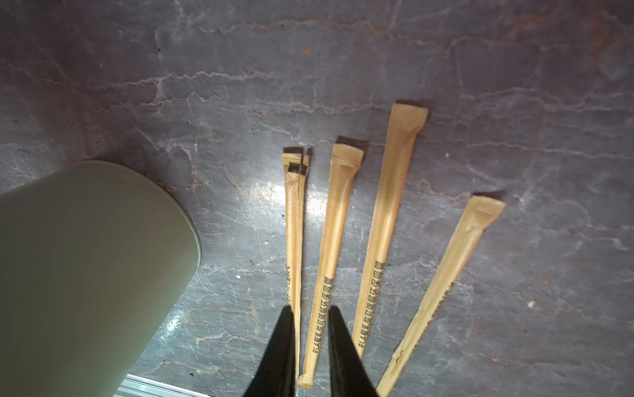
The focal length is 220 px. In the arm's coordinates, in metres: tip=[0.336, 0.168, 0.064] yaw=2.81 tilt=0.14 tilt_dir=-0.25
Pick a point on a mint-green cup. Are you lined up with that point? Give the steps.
Mint-green cup: pixel (100, 245)
Going straight down, the gripper lands at: (326, 239)
Offset right in the picture ≈ -0.102 m
Offset up in the picture ≈ 0.021 m, after correcting for the viewing angle (in raw pixels, the point is below the landing spot)
Picture right, in the arm's axes = (cos(yaw), sin(yaw)) = (cos(2.81), sin(2.81)) = (-0.946, 0.326)
Picture up, in the arm's axes = (-sin(yaw), cos(yaw)) = (-0.326, -0.946)
Move = offset right * picture right + offset up * picture up = -0.102 * (-0.946, 0.326) + 0.021 * (-0.326, -0.946) = (0.090, -0.053) m
New position = tip + move = (0.336, 0.168) + (0.090, -0.053) = (0.426, 0.115) m
Distance to move = sqrt(0.090^2 + (-0.053)^2) = 0.104 m
Lined up (within 0.02 m)? 0.104 >= 0.02, so no
